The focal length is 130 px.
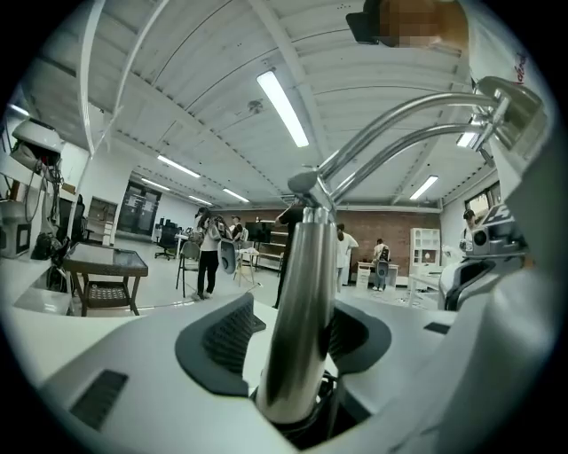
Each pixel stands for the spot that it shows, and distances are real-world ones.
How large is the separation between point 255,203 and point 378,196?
4473 millimetres

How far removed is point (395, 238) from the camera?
3.64 m

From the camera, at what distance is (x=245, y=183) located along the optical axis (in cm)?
430.3

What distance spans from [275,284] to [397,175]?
3976 millimetres

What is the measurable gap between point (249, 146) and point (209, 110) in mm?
1078

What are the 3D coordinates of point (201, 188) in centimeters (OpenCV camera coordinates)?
(-311.4, -144.3, 471.3)

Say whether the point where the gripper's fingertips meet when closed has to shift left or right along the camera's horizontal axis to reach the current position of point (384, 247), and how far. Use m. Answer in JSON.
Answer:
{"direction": "right", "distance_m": 3.072}

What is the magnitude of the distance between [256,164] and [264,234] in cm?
228.1

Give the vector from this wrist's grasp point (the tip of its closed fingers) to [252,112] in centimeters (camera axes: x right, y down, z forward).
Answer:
(-36.0, -143.6, 122.0)

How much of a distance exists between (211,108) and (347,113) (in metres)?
2.09

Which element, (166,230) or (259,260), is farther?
(259,260)

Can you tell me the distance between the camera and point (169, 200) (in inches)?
170.69

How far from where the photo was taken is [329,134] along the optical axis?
6.408ft

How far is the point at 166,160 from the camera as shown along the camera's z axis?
7.834 ft

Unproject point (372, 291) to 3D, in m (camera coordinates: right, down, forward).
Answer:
(2.428, 1.774, 2.965)

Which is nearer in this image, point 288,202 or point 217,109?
point 217,109

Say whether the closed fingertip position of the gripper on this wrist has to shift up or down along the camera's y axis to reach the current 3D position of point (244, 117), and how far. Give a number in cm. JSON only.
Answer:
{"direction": "up", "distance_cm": 182.0}

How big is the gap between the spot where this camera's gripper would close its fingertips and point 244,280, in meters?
3.21

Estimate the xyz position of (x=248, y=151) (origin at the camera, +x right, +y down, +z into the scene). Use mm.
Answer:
(-718, -1644, 2707)

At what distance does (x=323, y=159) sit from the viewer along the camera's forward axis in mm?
2312

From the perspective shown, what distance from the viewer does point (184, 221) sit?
471.5cm

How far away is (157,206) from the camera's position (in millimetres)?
3961

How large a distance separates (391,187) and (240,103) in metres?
4.13

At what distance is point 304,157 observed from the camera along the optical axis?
8.864 ft

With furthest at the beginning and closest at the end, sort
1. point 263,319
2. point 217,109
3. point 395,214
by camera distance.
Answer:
1. point 395,214
2. point 217,109
3. point 263,319

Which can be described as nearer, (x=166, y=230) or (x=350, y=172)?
(x=350, y=172)

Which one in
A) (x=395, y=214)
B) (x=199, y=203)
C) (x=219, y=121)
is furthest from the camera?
(x=199, y=203)
